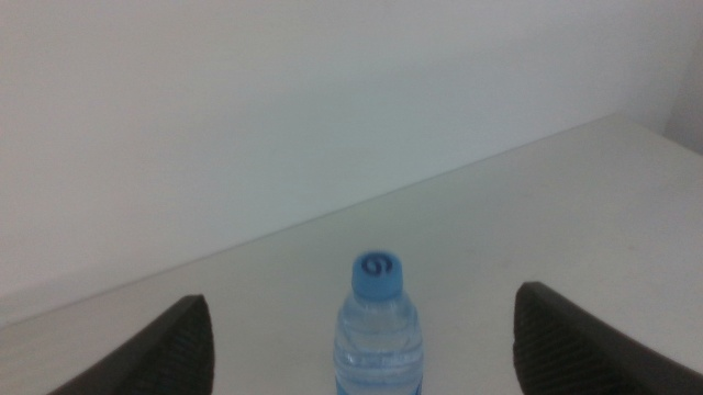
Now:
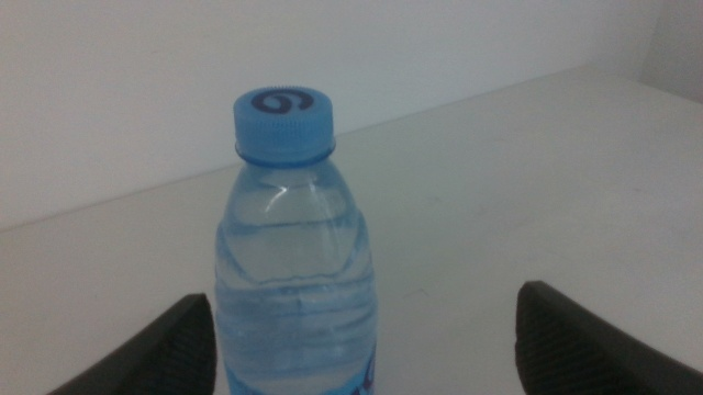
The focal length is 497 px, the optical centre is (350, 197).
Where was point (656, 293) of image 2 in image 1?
hidden
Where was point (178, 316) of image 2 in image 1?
on the gripper
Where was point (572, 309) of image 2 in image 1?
on the gripper
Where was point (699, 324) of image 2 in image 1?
hidden
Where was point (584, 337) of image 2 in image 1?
on the gripper
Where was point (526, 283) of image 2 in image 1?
on the gripper
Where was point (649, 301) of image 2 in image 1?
hidden
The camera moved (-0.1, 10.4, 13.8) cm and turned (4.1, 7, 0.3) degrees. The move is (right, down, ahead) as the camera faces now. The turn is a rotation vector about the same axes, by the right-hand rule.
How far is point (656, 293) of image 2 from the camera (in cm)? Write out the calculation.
Match in image 1: hidden, so can't triangulate
Depth by eye ~ 34.0 cm
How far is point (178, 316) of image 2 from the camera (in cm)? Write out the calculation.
Match in image 1: it moves with the camera, so can't triangulate
Depth by eye ~ 10.2 cm
